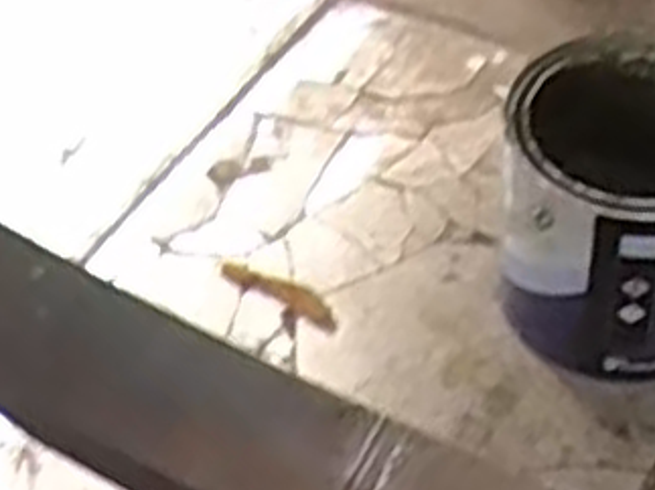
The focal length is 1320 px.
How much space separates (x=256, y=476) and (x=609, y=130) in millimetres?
415

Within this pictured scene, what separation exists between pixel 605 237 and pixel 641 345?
9.1cm

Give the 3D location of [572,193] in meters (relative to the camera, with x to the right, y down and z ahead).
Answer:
(0.131, -0.028, 0.704)

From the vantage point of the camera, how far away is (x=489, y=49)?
100.9 cm

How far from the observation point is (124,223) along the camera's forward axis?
93.5cm

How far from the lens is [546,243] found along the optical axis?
731mm

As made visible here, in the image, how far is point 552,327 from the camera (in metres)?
0.798

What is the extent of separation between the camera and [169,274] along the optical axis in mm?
896

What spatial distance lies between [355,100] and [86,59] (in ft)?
0.716

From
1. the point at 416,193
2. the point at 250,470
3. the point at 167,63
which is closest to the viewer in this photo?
the point at 250,470

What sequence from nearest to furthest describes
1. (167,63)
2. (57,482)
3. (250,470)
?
(250,470)
(57,482)
(167,63)

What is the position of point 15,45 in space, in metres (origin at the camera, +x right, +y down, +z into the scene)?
(-0.247, -0.158, 1.047)

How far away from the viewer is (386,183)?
3.030 ft

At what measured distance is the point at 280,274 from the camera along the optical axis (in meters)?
0.879

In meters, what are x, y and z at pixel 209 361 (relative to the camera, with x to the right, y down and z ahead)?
(-0.045, 0.044, 0.504)

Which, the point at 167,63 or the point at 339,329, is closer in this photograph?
the point at 339,329

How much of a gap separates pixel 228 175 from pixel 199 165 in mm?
24

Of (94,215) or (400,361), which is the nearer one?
(400,361)

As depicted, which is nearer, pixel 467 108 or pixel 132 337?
pixel 132 337

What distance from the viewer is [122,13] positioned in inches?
41.96

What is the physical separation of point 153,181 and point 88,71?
0.121 m

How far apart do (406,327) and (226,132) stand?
23.3 cm

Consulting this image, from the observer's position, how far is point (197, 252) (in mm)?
907
